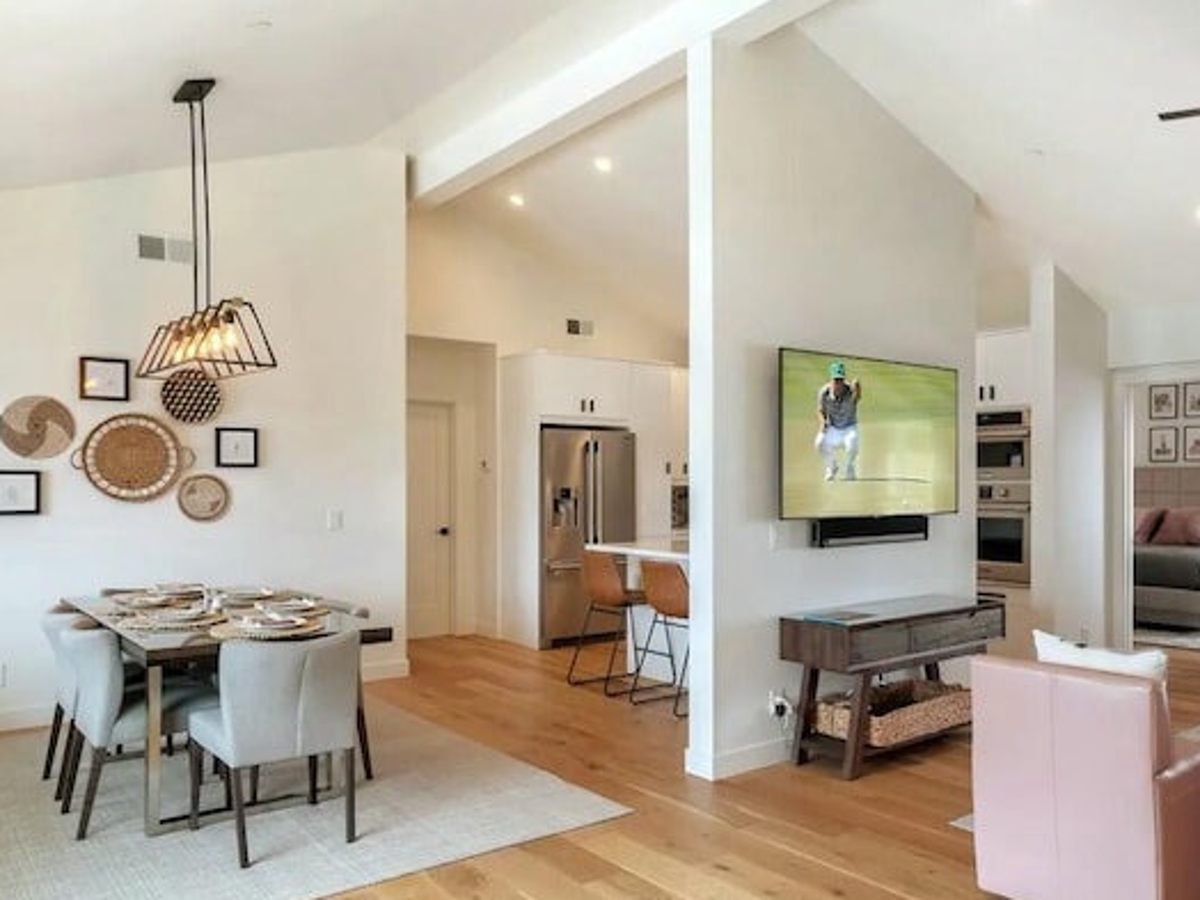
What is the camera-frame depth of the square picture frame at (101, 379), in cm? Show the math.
Edges: (78, 379), (130, 379)
Actual span across the line of sight ≈ 29.1 cm
Span in the image = 130 - 78 = 52 px
Focal length ≈ 970 px
Distance = focal length × actual span / span in the image = 970 × 29.1 / 52 = 542.8 cm
